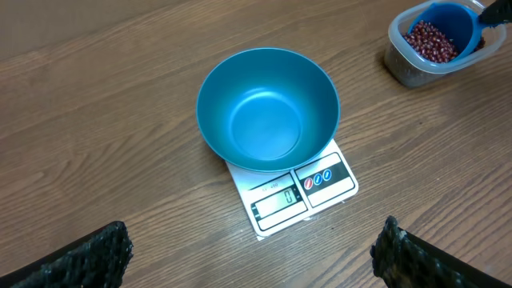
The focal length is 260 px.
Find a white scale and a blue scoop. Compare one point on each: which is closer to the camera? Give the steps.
White scale: pixel (285, 196), depth ≈ 34.4 cm
Blue scoop: pixel (450, 16), depth ≈ 40.2 cm
Depths: 34.4 < 40.2
Answer: white scale
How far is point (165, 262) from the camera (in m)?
0.33
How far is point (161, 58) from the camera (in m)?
0.46
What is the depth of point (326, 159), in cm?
36.0
